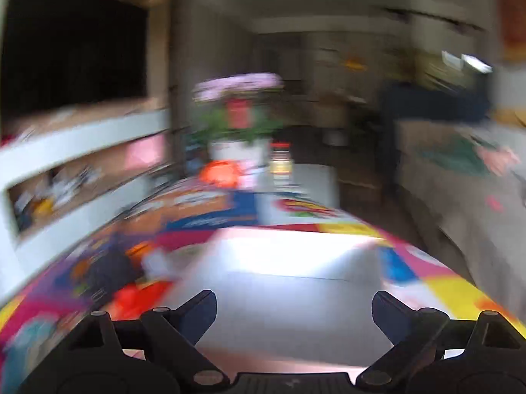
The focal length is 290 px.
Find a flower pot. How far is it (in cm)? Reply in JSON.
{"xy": [253, 155], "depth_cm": 127.4}
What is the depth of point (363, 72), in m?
4.774
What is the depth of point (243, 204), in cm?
58.2
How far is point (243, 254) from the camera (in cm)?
36.5
